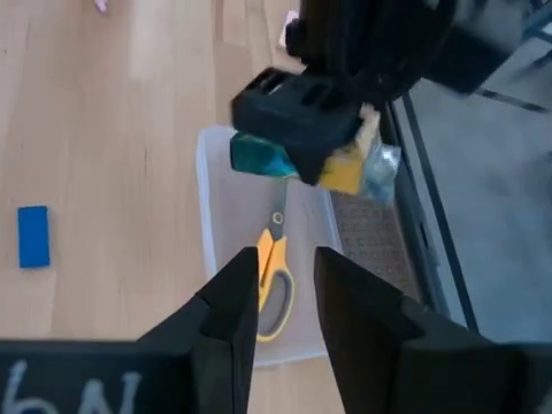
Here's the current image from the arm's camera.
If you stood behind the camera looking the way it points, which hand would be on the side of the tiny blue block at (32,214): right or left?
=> Left.
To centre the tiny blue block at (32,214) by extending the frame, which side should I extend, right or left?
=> Left.
